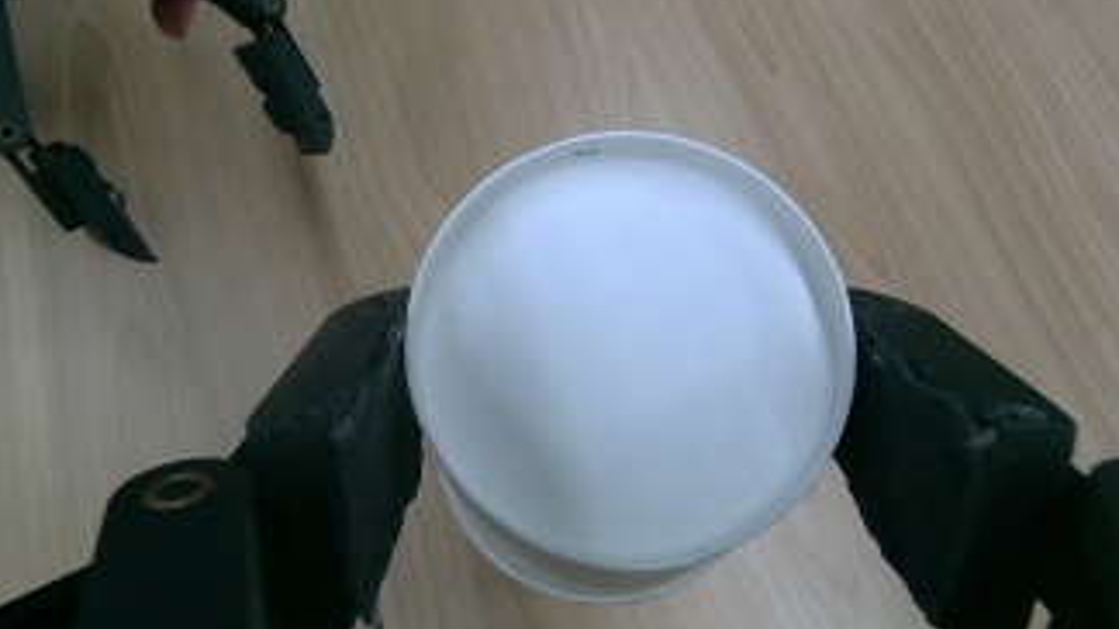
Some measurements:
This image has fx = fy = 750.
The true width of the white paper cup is 5.0 centimetres.
